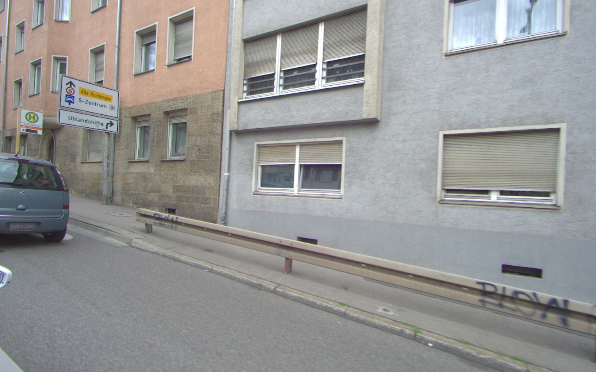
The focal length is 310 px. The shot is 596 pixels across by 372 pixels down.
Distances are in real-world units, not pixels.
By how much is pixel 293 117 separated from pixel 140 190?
6519 millimetres

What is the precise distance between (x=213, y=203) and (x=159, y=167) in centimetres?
275

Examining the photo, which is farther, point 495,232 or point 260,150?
point 260,150

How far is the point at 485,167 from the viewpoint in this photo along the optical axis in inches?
216

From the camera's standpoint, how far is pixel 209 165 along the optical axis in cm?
890

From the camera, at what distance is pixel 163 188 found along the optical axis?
994cm

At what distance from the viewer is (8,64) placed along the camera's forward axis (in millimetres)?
17500

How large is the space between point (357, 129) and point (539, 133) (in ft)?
10.4

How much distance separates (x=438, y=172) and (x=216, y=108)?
6.17 meters

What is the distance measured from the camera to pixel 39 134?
1254cm

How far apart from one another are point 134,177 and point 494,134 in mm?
10735

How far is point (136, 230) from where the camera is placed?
7.23 meters

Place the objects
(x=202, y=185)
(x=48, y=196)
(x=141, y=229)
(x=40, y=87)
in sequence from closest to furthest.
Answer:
(x=48, y=196)
(x=141, y=229)
(x=202, y=185)
(x=40, y=87)

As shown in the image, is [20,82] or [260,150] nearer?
[260,150]

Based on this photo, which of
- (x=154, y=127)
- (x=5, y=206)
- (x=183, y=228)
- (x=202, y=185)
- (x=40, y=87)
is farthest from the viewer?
(x=40, y=87)

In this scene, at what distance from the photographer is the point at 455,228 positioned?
18.4 ft

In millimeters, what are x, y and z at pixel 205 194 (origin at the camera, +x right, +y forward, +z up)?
(-2725, 8943, -16)

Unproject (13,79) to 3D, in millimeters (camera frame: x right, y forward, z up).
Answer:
(-15853, 16987, 6136)

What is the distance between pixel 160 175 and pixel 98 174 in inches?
156

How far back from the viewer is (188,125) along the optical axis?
30.7 ft

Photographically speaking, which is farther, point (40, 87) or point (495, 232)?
point (40, 87)

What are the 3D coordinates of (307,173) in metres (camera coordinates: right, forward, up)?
(0.20, 7.43, 0.49)

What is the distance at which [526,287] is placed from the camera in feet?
16.6
